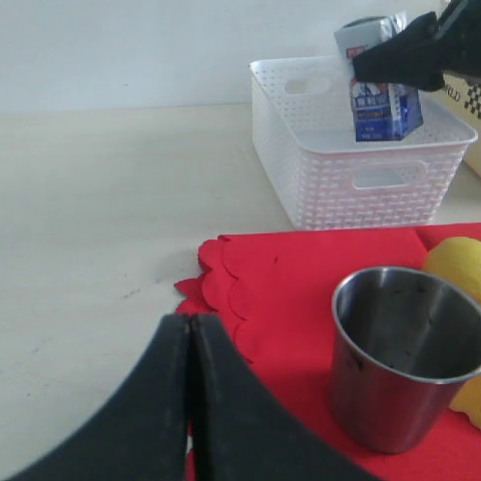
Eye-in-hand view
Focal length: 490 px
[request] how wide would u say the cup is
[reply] 0.099 m.
